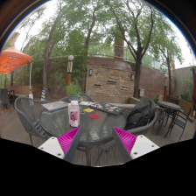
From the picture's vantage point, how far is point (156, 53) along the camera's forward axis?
3.38m

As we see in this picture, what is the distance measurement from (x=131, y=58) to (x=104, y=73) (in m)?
1.94

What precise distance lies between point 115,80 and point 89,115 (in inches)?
137.56

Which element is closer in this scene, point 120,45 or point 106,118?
point 106,118

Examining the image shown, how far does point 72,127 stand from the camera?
451 millimetres

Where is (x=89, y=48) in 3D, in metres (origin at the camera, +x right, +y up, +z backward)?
(-0.459, 2.556, -3.377)

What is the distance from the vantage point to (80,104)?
96.4cm

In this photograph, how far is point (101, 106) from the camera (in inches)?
33.41

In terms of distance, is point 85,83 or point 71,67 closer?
point 71,67

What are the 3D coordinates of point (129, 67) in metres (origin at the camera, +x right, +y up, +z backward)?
(1.791, 1.746, -3.850)

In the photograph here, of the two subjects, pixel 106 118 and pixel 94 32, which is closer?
pixel 106 118

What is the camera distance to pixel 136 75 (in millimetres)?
3905

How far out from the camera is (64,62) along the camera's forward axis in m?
2.96

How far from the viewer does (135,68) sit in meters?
3.90

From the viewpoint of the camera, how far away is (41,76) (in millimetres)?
2880

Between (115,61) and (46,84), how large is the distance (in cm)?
372.0

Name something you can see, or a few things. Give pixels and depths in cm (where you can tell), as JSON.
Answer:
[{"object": "dark bag", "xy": [138, 114], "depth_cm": 73.5}, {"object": "stone wall", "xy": [109, 83], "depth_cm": 387.1}, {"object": "orange umbrella", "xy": [12, 60]}, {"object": "small bottle", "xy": [73, 114], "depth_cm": 43.4}, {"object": "round glass patio table", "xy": [96, 124]}]

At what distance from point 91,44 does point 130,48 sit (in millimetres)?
2283
